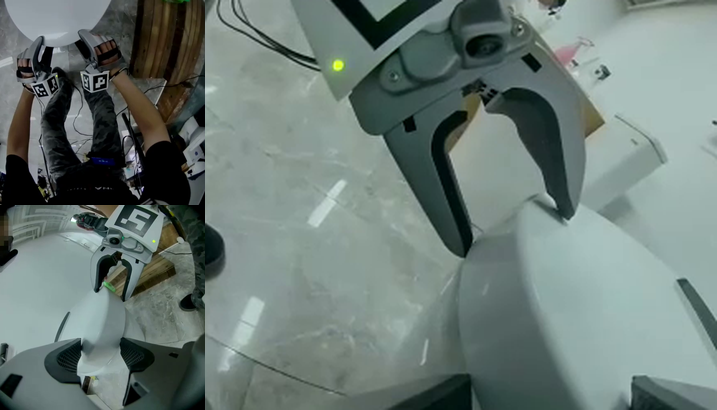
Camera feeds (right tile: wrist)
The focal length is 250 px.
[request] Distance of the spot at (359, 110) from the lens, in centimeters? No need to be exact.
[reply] 15 centimeters
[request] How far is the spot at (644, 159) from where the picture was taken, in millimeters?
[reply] 736 millimeters
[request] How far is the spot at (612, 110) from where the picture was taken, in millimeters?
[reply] 1578 millimeters
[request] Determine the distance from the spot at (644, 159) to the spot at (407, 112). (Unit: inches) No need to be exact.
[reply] 35 inches
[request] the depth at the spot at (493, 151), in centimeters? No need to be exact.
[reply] 86 centimeters
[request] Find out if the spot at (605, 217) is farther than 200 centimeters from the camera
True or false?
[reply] False
